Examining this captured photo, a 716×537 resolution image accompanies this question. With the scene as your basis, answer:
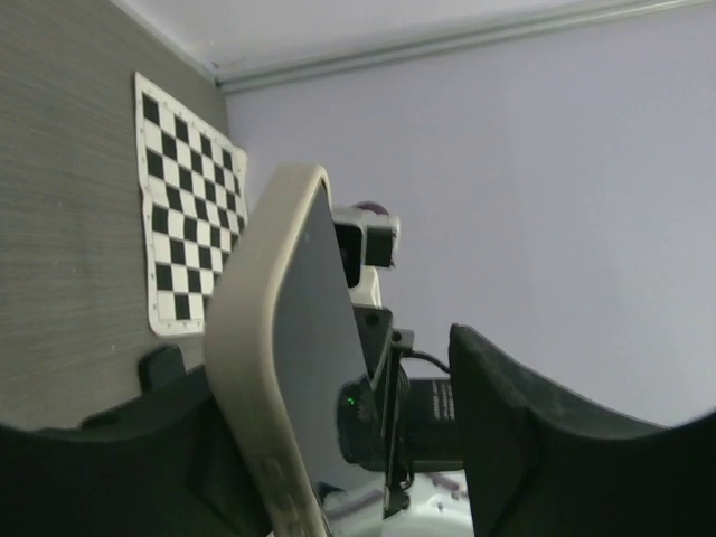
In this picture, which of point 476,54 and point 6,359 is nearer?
point 6,359

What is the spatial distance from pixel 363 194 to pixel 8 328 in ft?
1.974

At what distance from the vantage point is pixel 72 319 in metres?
0.467

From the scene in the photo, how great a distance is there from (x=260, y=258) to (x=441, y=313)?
79.8cm

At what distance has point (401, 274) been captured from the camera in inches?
34.53

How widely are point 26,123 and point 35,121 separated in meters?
0.011

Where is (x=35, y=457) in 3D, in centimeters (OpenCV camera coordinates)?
(-2.9, 1.7, 4.5)

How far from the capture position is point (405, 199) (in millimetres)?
876

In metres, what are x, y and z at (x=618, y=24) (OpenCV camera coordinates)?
(0.449, -0.421, 0.809)

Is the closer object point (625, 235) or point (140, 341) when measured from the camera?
point (140, 341)

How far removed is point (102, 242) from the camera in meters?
0.522

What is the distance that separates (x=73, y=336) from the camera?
464 mm

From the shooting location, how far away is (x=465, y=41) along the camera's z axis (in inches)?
33.18

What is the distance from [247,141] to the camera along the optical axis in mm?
932

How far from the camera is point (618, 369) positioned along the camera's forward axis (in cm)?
80.8

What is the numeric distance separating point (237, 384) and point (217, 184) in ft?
2.559

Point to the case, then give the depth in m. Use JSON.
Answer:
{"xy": [258, 336], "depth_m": 0.078}
